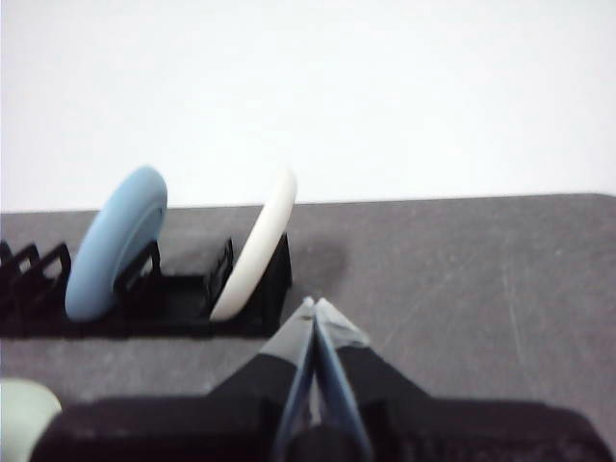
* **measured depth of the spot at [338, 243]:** 27 in
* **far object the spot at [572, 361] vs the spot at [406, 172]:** The spot at [406, 172]
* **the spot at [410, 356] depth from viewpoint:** 18 in
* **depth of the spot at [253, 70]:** 30 in
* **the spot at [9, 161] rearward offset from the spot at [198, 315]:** 14 in
